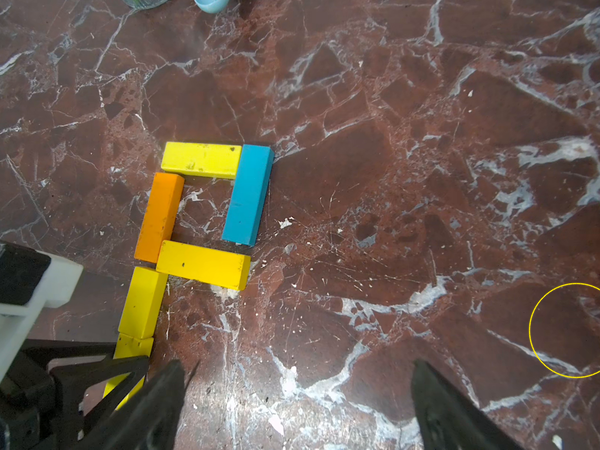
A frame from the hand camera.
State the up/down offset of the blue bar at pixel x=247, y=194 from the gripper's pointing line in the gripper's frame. 0.5 centimeters up
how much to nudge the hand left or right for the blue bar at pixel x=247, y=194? 4.7 centimeters left
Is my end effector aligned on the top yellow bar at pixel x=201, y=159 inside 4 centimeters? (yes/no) no
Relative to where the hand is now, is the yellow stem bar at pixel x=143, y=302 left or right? left
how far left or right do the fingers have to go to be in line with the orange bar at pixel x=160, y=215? 14.0 centimeters left
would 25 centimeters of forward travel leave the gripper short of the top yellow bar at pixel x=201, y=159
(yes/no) no
